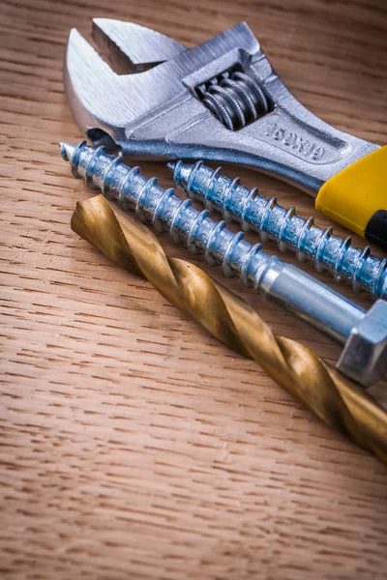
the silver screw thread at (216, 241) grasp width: 8 mm
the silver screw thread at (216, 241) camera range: 218 mm
